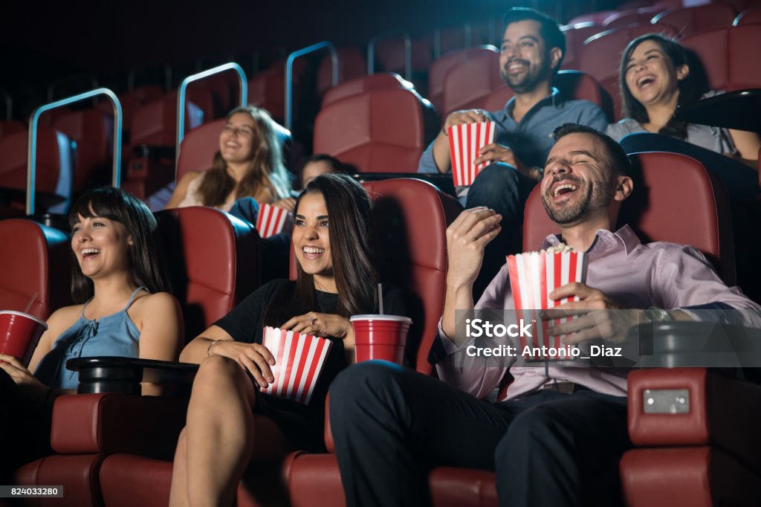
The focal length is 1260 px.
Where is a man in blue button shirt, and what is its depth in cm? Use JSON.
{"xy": [516, 129], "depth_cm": 394.4}
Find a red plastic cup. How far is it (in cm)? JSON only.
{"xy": [380, 337], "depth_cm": 239.9}
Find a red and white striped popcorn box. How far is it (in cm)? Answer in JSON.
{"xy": [538, 291], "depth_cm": 229.0}
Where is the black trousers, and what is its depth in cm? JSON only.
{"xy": [472, 437], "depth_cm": 237.6}
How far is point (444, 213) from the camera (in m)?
2.924
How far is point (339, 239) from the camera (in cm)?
291.2
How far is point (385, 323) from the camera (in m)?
2.386
